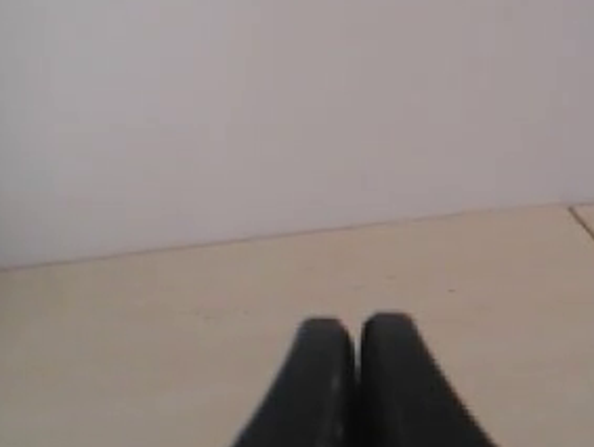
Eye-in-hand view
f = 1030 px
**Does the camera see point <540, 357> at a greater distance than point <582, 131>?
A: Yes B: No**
B

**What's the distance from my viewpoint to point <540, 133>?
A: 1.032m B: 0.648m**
B

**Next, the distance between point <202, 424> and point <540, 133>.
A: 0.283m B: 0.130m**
A

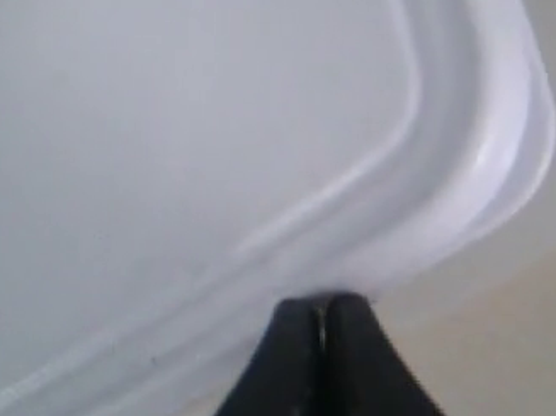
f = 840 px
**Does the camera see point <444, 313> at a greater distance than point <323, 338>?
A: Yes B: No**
A

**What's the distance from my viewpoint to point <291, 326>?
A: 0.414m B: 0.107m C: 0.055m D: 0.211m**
B

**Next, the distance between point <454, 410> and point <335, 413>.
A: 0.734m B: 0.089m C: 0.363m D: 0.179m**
B

